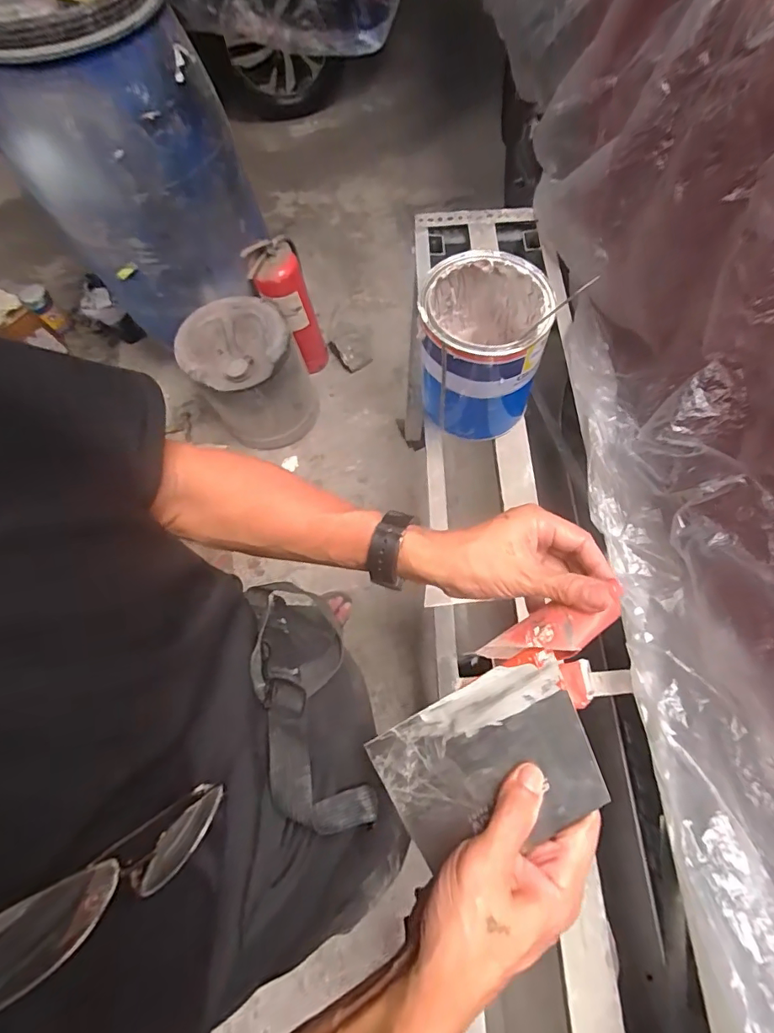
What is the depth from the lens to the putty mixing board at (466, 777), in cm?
31.5
